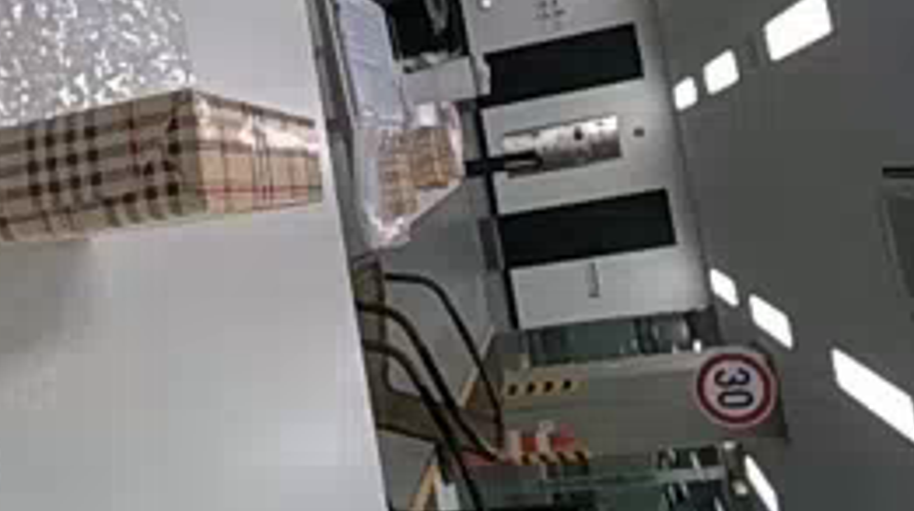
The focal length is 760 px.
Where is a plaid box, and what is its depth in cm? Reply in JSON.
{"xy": [176, 155], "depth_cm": 19.0}
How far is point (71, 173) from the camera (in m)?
0.201
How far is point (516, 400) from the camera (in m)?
7.951
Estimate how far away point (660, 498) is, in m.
10.003
